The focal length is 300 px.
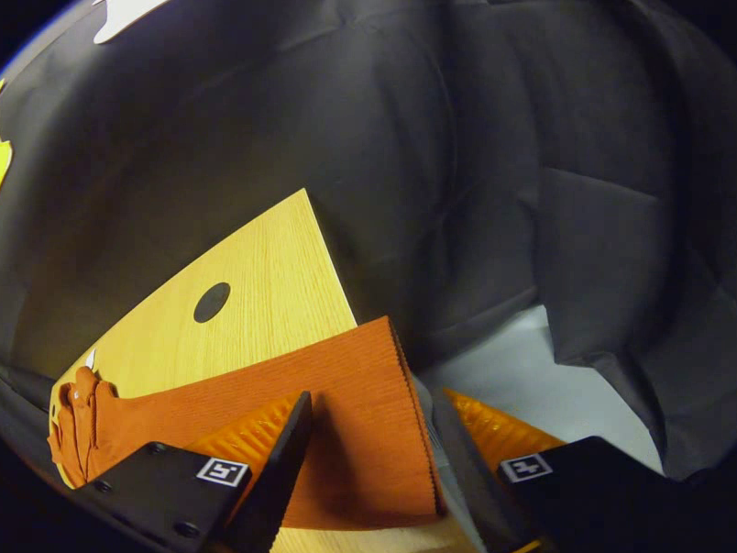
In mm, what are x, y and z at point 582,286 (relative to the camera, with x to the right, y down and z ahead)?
(434, 29, 483)

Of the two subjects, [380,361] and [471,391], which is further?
[471,391]

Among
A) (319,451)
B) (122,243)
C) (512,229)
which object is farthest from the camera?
(512,229)

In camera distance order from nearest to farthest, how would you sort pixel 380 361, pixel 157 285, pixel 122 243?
pixel 380 361
pixel 122 243
pixel 157 285

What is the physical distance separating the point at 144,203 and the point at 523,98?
58.4 centimetres

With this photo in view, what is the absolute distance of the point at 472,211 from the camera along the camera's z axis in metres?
0.453

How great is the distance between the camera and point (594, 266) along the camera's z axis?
0.434 metres

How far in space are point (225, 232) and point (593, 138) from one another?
1.869 ft

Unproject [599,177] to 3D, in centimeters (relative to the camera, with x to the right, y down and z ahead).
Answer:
(36.3, -17.0, 32.8)

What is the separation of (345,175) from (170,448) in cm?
38.1

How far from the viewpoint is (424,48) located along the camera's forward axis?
26.6 centimetres

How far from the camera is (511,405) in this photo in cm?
60.6

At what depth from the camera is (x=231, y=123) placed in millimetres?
284

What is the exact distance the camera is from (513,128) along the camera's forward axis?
1.204 feet

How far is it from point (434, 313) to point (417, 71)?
0.495 meters

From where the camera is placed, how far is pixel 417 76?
29.6 cm

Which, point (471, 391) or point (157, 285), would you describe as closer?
point (157, 285)

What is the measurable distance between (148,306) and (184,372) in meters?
0.231

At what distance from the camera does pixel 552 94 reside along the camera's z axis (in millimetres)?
289

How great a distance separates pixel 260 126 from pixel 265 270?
0.666 ft

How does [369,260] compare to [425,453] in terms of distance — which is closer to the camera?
[425,453]

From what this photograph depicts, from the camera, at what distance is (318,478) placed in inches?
4.01

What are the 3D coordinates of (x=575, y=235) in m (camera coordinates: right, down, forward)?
(0.378, -0.081, 0.437)
